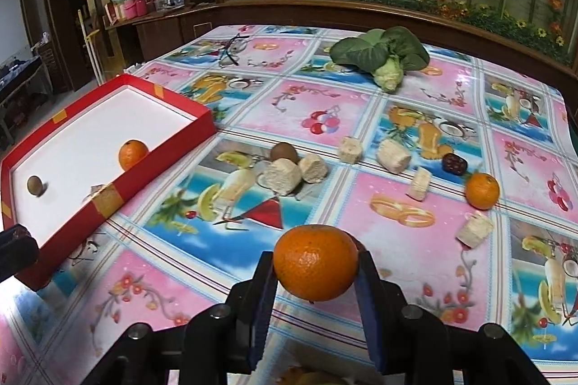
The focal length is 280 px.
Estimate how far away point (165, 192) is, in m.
0.22
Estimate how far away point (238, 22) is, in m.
1.19
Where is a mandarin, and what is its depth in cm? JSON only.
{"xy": [132, 152], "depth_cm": 21.1}
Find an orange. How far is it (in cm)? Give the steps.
Position in the image: (315, 258)
Edges: (273, 263), (357, 263)
Apparent size = 357 - 273 = 84 px
Actual size ≈ 3.2 cm
Distance = focal length × actual size / apparent size = 280 × 3.2 / 84 = 10.7 cm
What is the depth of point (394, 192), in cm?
21.9
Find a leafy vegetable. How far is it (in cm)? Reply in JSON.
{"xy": [380, 52], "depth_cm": 32.1}
